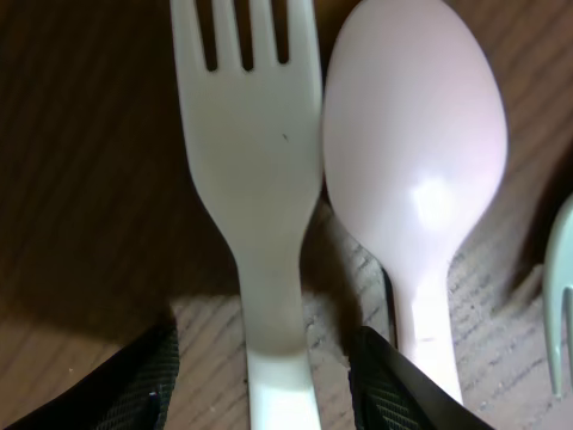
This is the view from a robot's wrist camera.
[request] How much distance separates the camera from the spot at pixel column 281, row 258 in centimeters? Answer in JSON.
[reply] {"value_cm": 8.7}
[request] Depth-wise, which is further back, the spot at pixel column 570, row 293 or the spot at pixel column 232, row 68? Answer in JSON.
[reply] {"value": "spot at pixel column 570, row 293"}
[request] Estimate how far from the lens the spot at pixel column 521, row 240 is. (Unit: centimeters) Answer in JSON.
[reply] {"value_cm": 9.0}
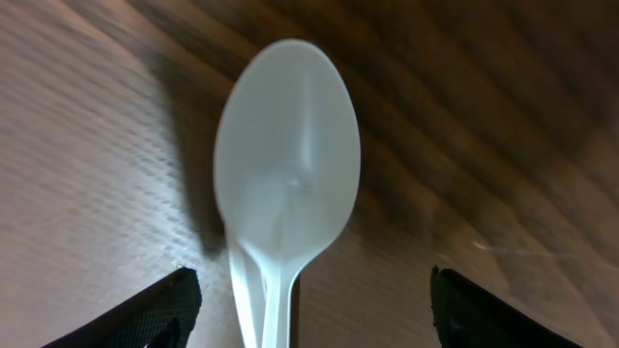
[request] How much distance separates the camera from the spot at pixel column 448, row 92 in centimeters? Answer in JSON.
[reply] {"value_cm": 8.5}
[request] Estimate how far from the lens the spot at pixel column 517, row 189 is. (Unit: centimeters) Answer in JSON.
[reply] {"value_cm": 9.8}
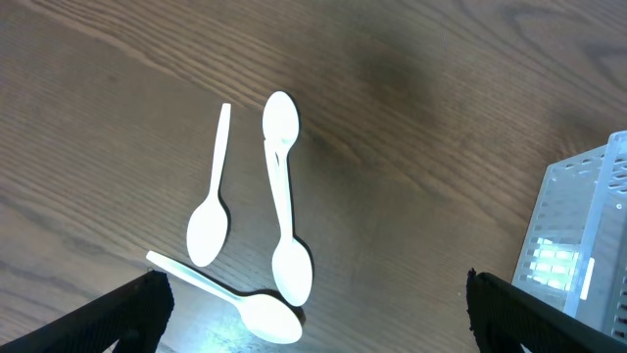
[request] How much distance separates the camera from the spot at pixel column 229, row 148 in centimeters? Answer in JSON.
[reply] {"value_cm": 33.7}
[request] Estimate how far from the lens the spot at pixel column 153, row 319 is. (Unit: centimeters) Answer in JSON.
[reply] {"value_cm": 8.6}
